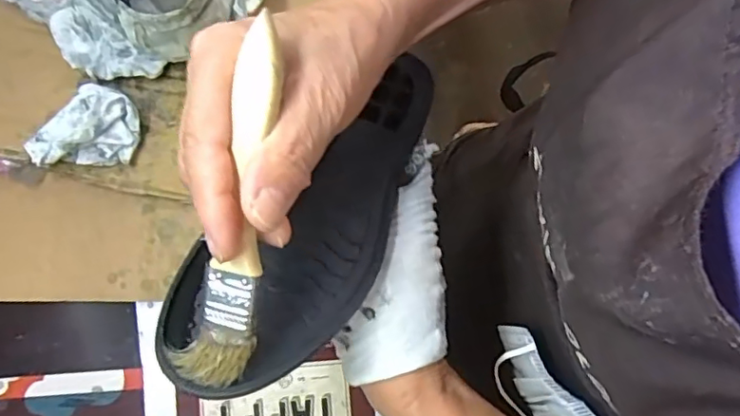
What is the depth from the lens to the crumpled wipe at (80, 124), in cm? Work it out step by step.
Opposite edges: (24, 143), (140, 143)
True size across the line of sight: about 8.1 cm
Size in the image = 140 - 24 = 116 px
Focal length: about 580 px
Depth = focal length * true size / size in the image = 580 * 8.1 / 116 = 40.5 cm
